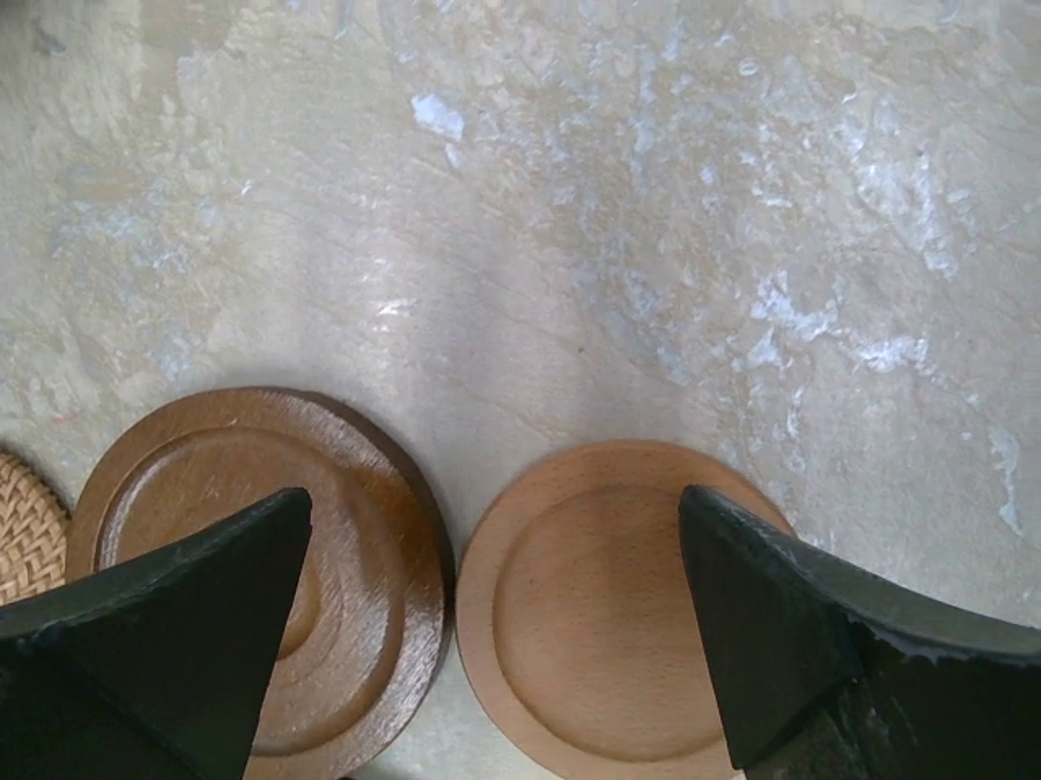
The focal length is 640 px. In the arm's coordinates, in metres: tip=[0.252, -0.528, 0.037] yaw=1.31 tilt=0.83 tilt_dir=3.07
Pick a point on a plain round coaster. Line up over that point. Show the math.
Plain round coaster: pixel (610, 610)
Spot straight below the gripper: (503, 493)
Error right in the image: about 0.027 m
Error up in the image: about -0.029 m
Image right, in the arm's axes = (cos(yaw), sin(yaw)) = (cos(1.31), sin(1.31)) = (0.258, 0.966)
Image up, in the arm's axes = (-sin(yaw), cos(yaw)) = (-0.966, 0.258)
Move = error right * image right + error up * image up = 0.027 * (0.258, 0.966) + (-0.029) * (-0.966, 0.258) = (0.035, 0.019) m
Target = tip + move = (0.252, -0.528) + (0.035, 0.019) = (0.287, -0.509) m
Distance to move = sqrt(0.035^2 + 0.019^2) = 0.040 m
Lined up already (within 0.02 m)? 0.040 >= 0.02, so no
